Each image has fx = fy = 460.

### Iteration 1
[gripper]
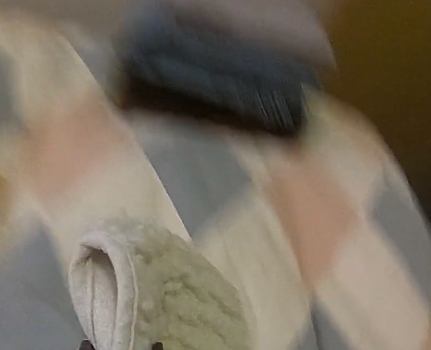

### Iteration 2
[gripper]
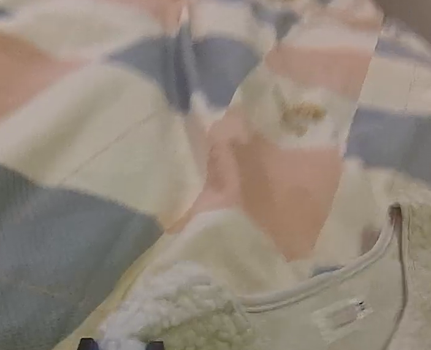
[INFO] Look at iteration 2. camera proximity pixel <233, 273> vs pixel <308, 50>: pixel <233, 273>
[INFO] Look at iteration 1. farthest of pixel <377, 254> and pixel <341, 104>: pixel <341, 104>
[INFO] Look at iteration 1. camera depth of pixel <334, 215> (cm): 50.6
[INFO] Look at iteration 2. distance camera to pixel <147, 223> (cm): 23.7
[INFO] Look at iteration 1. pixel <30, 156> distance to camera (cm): 43.5
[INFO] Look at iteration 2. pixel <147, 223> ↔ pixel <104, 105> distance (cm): 8.8
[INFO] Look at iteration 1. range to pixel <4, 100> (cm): 46.6
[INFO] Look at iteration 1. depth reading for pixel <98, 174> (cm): 43.1
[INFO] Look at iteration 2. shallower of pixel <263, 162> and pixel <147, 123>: pixel <147, 123>
